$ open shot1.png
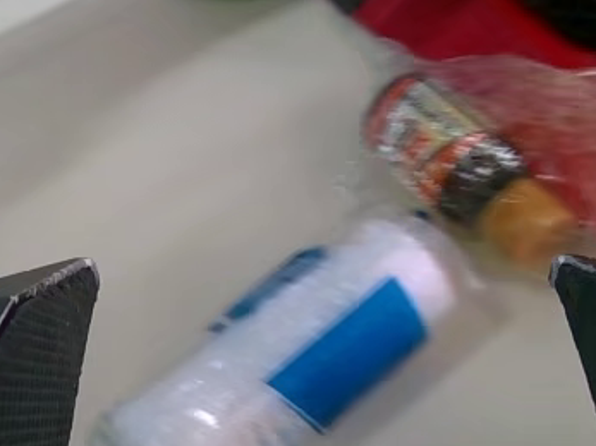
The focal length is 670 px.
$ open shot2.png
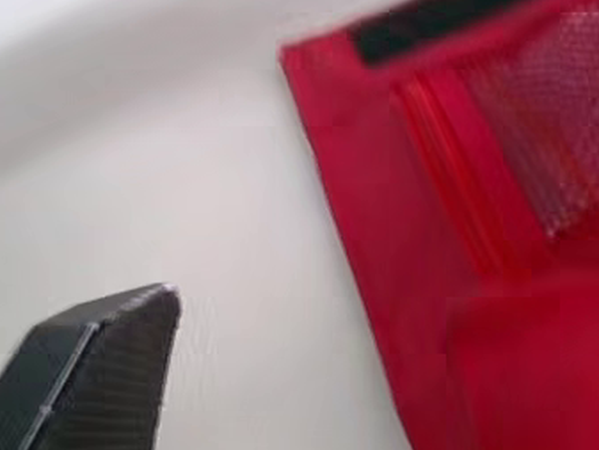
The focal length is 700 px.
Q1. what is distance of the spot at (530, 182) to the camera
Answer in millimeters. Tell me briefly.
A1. Roughly 211 millimeters from the viewpoint.

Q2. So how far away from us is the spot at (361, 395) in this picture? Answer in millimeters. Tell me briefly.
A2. The depth is 190 millimeters.

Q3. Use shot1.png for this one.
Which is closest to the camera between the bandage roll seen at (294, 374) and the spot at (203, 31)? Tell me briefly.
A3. The bandage roll seen at (294, 374) is nearer.

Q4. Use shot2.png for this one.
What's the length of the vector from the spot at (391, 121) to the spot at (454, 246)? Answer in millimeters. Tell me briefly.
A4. 60 millimeters or so.

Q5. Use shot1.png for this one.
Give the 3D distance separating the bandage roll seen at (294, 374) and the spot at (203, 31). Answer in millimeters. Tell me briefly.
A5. I get 148 millimeters.

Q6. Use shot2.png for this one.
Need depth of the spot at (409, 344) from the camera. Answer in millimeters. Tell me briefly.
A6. Looks like 191 millimeters.

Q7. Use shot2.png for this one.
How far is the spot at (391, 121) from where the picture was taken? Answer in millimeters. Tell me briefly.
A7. Close to 245 millimeters.

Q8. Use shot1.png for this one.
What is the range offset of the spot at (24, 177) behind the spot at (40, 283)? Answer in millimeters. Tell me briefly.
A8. The spot at (24, 177) sits 153 millimeters further back.

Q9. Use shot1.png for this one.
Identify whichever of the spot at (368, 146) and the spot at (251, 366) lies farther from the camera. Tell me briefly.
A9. The spot at (368, 146), it's more distant.

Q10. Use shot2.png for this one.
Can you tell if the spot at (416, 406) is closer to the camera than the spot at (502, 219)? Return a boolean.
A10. True

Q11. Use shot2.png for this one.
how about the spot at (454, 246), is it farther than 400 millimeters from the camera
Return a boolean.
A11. False

